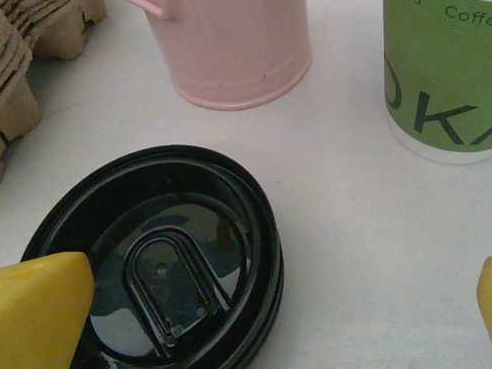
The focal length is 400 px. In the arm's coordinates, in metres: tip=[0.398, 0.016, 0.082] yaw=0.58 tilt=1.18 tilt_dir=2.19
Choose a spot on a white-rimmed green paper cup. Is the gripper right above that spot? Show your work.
White-rimmed green paper cup: pixel (486, 25)
Spot straight below the gripper: (304, 344)
Offset right in the image ≈ 0.063 m
Offset up in the image ≈ 0.067 m
Image right, in the arm's axes = (cos(yaw), sin(yaw)) = (cos(0.58), sin(0.58)) = (0.836, 0.548)
Image up, in the arm's axes = (-sin(yaw), cos(yaw)) = (-0.548, 0.836)
Move = offset right · image right + offset up · image up = 0.063 · (0.836, 0.548) + 0.067 · (-0.548, 0.836) = (0.016, 0.091) m
Goal = tip + move = (0.398, 0.016) + (0.016, 0.091) = (0.414, 0.107) m
Length of the move = √(0.016² + 0.091²) = 0.092 m
Lined up (within 0.02 m)? 0.092 ≥ 0.02, so no
